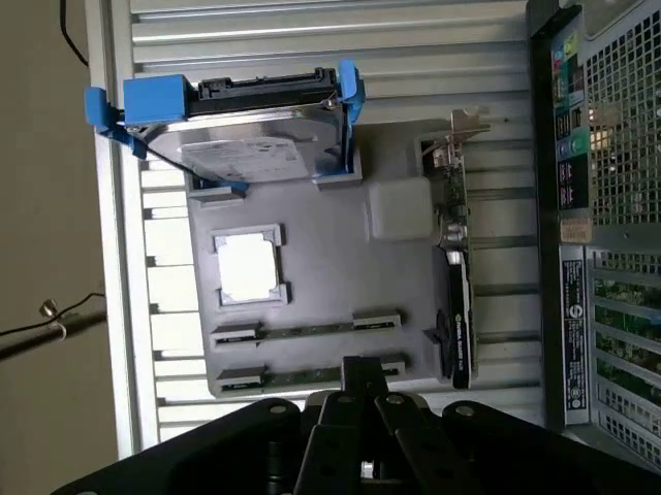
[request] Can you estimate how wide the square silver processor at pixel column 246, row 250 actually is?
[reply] 4.6 cm.
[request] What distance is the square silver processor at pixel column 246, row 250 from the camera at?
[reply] 31.3 cm.
